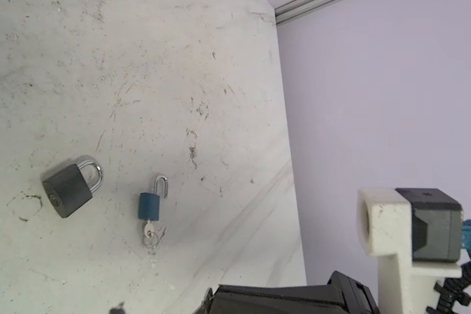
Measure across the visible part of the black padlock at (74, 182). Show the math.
Real size ~ 3.2 cm
Edges: (65, 167), (86, 201)
Size in pixels = sqrt((86 - 65)**2 + (201 - 167)**2) = 40 px
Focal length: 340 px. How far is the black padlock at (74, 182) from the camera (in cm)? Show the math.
Depth = focal length * real size / size in pixels = 340 * 3.2 / 40 = 27.2 cm
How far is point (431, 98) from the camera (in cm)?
67.3
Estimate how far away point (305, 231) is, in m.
0.78
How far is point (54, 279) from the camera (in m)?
0.26
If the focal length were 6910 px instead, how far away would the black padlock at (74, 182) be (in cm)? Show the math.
Depth = focal length * real size / size in pixels = 6910 * 3.2 / 40 = 552.8 cm
